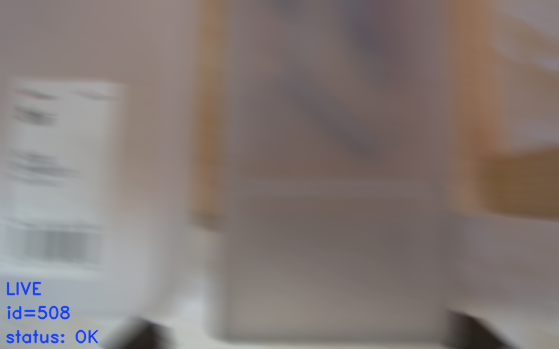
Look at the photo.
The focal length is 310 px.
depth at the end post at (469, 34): 12.6 cm
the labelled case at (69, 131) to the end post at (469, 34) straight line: 15.5 cm
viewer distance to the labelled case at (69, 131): 10.7 cm
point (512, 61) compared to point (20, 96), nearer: Point (20, 96)
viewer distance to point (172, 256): 10.5 cm
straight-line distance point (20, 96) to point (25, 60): 1.2 cm
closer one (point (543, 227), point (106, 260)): Point (106, 260)
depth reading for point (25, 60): 11.3 cm
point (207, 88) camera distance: 13.1 cm
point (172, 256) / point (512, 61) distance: 16.9 cm
